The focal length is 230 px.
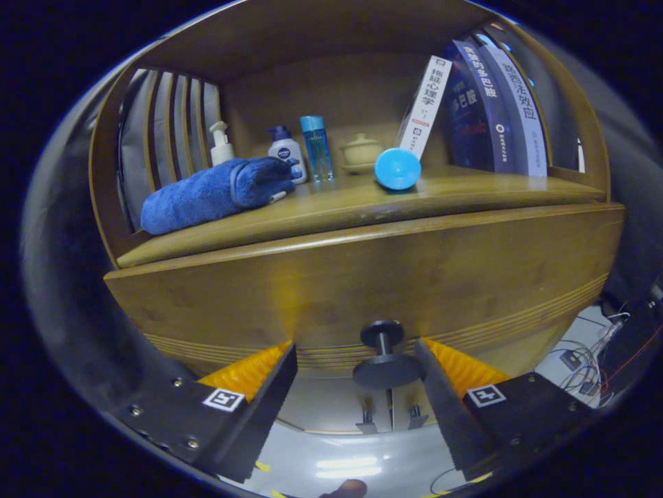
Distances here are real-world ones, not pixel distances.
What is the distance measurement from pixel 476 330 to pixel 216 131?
0.491 meters

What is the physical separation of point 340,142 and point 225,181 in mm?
318

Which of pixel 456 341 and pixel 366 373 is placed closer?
pixel 366 373

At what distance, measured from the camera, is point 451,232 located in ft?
0.340

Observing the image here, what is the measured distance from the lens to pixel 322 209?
13.4 centimetres

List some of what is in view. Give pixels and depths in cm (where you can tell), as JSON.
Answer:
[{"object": "rolled blue towel", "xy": [213, 194], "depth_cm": 18.1}, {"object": "white lotion bottle", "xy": [286, 151], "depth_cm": 36.5}, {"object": "countertop", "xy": [462, 190], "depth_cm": 12.4}, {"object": "clear blue bottle", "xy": [315, 146]}, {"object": "white pump bottle", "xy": [222, 144], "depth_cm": 33.6}, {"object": "small lidded pot", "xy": [360, 151], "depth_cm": 32.8}]

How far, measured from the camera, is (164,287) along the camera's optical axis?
5.41 inches

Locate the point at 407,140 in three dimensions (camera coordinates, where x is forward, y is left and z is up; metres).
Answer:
(0.262, -0.098, 0.170)

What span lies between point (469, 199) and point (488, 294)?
70 mm

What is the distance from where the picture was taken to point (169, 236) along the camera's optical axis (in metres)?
0.187

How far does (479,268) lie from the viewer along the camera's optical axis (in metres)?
0.109

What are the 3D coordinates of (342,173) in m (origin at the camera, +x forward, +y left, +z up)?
(0.409, -0.017, 0.163)

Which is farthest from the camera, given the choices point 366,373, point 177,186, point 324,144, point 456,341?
point 324,144

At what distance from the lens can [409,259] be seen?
0.365ft

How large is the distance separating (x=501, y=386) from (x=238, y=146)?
0.566m

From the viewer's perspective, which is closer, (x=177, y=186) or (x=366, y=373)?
(x=366, y=373)

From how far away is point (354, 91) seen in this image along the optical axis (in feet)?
1.190

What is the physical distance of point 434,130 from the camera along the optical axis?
15.05 inches
